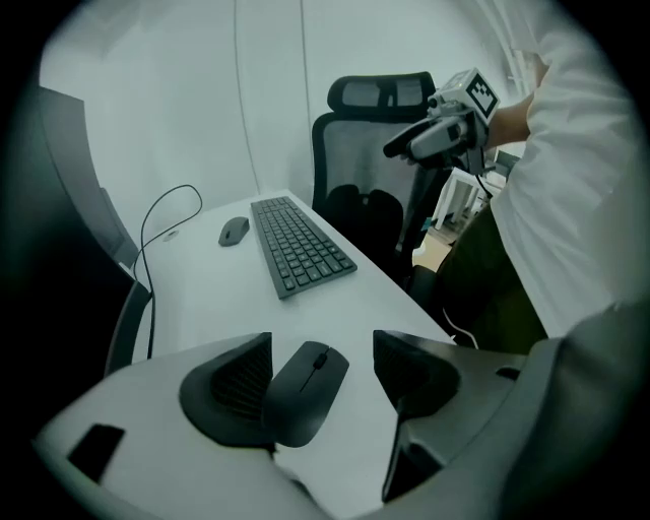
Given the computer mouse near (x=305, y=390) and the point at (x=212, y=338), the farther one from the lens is the point at (x=212, y=338).
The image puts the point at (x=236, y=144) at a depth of 0.51 m.
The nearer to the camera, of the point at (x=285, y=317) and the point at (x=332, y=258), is the point at (x=285, y=317).
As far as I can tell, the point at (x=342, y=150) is 0.51 m from the camera.
